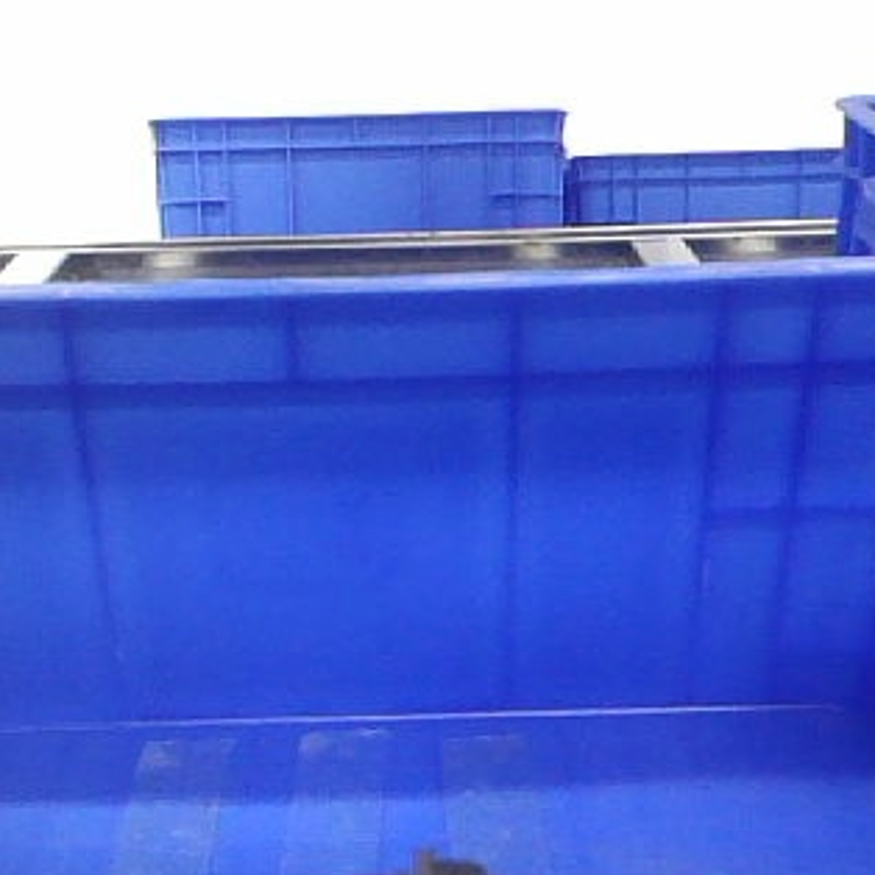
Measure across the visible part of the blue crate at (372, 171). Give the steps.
Physical span ≈ 36.8 cm
Opposite edges: (158, 179), (565, 168)
Apparent span = √((565 - 158)² + (179 - 168)²) = 407 px
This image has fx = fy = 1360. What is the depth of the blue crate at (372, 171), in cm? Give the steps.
Depth = focal length · physical span / apparent span = 1360 · 36.8 / 407 = 123.0 cm
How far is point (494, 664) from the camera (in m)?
0.464
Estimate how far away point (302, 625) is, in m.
0.456
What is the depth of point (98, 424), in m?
0.422
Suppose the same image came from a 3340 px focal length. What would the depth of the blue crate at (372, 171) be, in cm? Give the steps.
Depth = focal length · physical span / apparent span = 3340 · 36.8 / 407 = 302.0 cm
